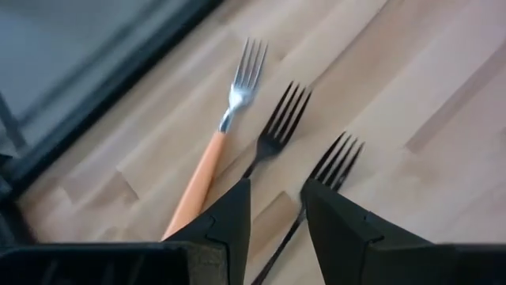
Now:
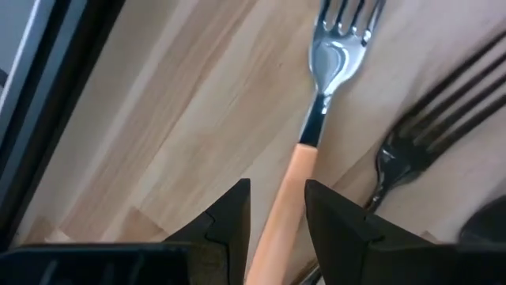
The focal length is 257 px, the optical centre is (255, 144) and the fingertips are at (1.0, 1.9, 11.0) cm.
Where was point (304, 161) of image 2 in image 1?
[218, 141]
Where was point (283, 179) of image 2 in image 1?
[205, 150]
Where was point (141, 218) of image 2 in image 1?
[120, 179]
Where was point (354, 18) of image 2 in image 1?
[249, 82]
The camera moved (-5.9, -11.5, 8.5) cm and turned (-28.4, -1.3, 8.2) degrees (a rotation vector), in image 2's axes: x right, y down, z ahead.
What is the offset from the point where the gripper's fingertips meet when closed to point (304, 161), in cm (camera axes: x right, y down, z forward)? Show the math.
Same point in image 1: (218, 141)
Lens distortion: small
With the camera's turn undone = (218, 141) rotated by (28.4, 1.3, -8.2) degrees = (209, 8)
Parallax in y = 8 - 161 = -153 px
Pixels from centre = 8 - 144 = -136 px
Depth = (focal length * move down - pixels from centre * move ahead) / parallax = (257 * (-11.5) - (-136) * 8.5) / (-153) = (-2955.5 - (-1156)) / (-153) = -1799.5 / (-153) = 11.8 cm
Right of the camera = (x - centre x) * depth / focal length = (304 - 255) * 11.8 / 257 = 2.2 cm
Down from the camera = (y - centre y) * depth / focal length = (161 - 144) * 11.8 / 257 = 0.8 cm
Offset = (right, down, depth) - fingertips = (2.2, 0.8, 11.8) - (1.0, 1.9, 11.0) = (1.2, -1.1, 0.8) cm
If I closed now, would that point be between the fingertips? maybe
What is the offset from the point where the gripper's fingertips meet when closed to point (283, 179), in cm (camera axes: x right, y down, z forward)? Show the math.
Same point in image 1: (205, 150)
Lens distortion: small
With the camera's turn undone = (205, 150) rotated by (28.4, 1.3, -8.2) degrees = (197, 22)
Parallax in y = 22 - 179 = -157 px
Pixels from centre = 22 - 144 = -122 px
Depth = (focal length * move down - pixels from centre * move ahead) / parallax = (257 * (-11.5) - (-122) * 8.5) / (-157) = (-2955.5 - (-1037)) / (-157) = -1918.5 / (-157) = 12.2 cm
Right of the camera = (x - centre x) * depth / focal length = (283 - 255) * 12.2 / 257 = 1.3 cm
Down from the camera = (y - centre y) * depth / focal length = (179 - 144) * 12.2 / 257 = 1.7 cm
Offset = (right, down, depth) - fingertips = (1.3, 1.7, 12.2) - (1.0, 1.9, 11.0) = (0.3, -0.2, 1.2) cm
If I closed now, would that point be between the fingertips? maybe
